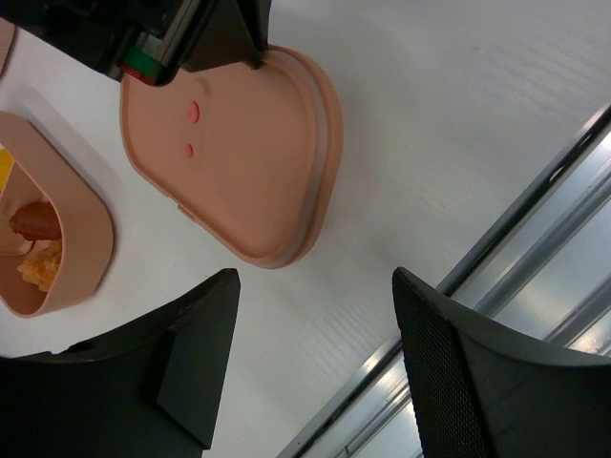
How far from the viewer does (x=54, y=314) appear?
1.060 ft

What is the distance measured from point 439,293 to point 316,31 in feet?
0.54

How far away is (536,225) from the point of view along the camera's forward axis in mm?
166

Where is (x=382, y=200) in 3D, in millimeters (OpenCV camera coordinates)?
(38, -15, 196)

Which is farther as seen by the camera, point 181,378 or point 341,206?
point 341,206

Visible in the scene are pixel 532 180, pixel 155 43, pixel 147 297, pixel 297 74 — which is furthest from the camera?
pixel 147 297

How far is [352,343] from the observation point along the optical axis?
0.21m

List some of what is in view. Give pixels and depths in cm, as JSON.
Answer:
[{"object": "pink lid", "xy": [239, 153], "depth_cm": 18.0}]

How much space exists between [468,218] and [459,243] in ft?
0.04

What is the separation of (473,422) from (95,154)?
0.31 metres

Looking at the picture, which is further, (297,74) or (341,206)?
(341,206)

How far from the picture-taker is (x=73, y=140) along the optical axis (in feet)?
0.98

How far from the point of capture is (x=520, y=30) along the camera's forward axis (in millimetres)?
165

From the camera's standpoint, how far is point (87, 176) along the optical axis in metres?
0.29

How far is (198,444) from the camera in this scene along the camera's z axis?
0.334 feet

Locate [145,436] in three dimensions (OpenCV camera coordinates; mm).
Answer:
(-33, 41, 73)

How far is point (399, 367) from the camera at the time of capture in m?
0.20

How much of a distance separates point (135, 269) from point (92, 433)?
0.779ft
